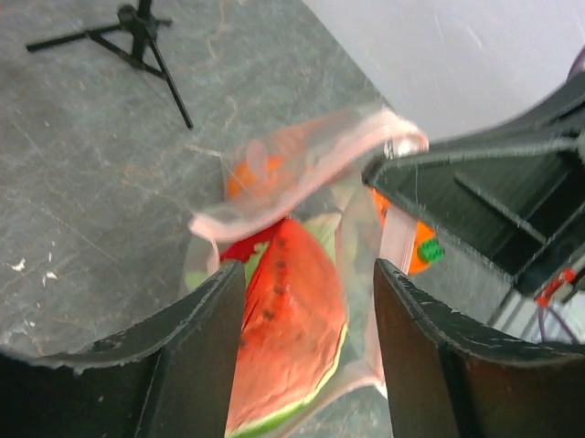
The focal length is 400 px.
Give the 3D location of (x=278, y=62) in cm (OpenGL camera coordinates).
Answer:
(-2.2, 24.8, -62.5)

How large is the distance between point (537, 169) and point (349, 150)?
0.260 feet

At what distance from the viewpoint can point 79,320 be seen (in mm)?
341

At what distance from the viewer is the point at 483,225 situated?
0.17m

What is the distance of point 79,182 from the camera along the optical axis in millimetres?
398

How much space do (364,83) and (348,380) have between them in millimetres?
610

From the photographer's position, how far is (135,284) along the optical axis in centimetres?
37.5

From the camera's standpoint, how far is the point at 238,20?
632mm

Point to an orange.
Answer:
(418, 245)

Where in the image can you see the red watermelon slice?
(294, 328)

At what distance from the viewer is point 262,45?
630mm

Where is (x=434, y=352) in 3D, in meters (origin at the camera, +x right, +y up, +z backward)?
(0.027, -0.026, -0.074)

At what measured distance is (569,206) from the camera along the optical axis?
0.16 metres

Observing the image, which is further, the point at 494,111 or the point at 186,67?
the point at 494,111

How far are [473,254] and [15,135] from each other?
1.394 ft

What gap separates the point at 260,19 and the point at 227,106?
226 millimetres

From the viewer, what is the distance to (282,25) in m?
0.68

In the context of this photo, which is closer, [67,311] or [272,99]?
[67,311]

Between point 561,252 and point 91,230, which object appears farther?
point 91,230
